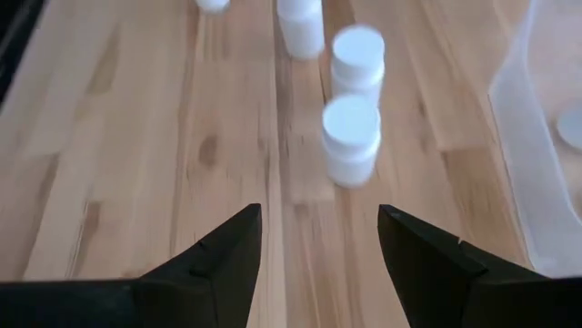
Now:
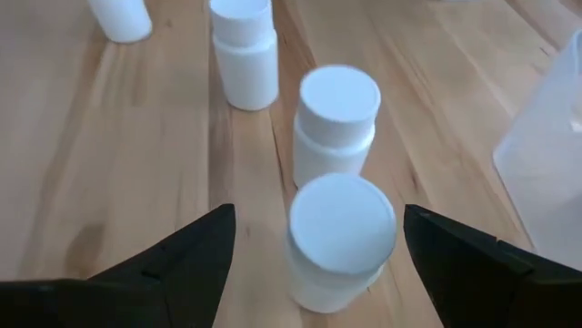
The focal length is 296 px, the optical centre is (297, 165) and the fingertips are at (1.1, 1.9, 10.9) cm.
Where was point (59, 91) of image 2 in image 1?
[175, 54]
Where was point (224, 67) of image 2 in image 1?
[284, 30]
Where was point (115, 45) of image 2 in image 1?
[205, 16]
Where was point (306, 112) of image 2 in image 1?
[337, 61]
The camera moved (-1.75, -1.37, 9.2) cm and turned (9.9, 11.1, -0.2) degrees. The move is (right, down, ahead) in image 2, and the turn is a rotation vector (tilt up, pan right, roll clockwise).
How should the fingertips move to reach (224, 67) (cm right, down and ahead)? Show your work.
Same point in image 1: (284, 30)
Lens distortion: small
Without the rotation = (284, 30) rotated by (-9.9, -11.1, 0.2) degrees = (228, 85)
Shift in y = 85 - 67 = 18 px
Pixels from centre = 85 - 165 = -80 px
Depth = (focal length * move down - pixels from centre * move ahead) / shift = (296 * (-1.37) - (-80) * 9.2) / 18 = (-405.52 - (-736)) / 18 = 330.48 / 18 = 18.4 cm
Right of the camera = (x - centre x) * depth / focal length = (224 - 297) * 18.4 / 296 = -4.5 cm
Down from the camera = (y - centre y) * depth / focal length = (67 - 165) * 18.4 / 296 = -6.1 cm
From the fingertips = (right, down, depth) - fingertips = (-4.5, -6.1, 18.4) - (1.1, 1.9, 10.9) = (-5.6, -8.0, 7.5) cm
Would closing now pinch that exact spot? no
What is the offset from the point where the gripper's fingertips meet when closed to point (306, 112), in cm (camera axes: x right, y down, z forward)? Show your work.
Same point in image 1: (337, 61)
Lens distortion: small
Without the rotation = (337, 61) rotated by (-9.9, -11.1, 0.2) degrees = (279, 116)
Shift in x = 279 - 306 = -27 px
Pixels from centre = 279 - 297 = -18 px
Depth = (focal length * move right - pixels from centre * move ahead) / shift = (296 * (-1.75) - (-18) * 9.2) / (-27) = (-518 - (-165.6)) / (-27) = -352.4 / (-27) = 13.1 cm
Right of the camera = (x - centre x) * depth / focal length = (306 - 297) * 13.1 / 296 = 0.4 cm
Down from the camera = (y - centre y) * depth / focal length = (112 - 165) * 13.1 / 296 = -2.3 cm
From the fingertips = (right, down, depth) - fingertips = (0.4, -2.3, 13.1) - (1.1, 1.9, 10.9) = (-0.7, -4.2, 2.2) cm
Would closing now pinch that exact spot? no
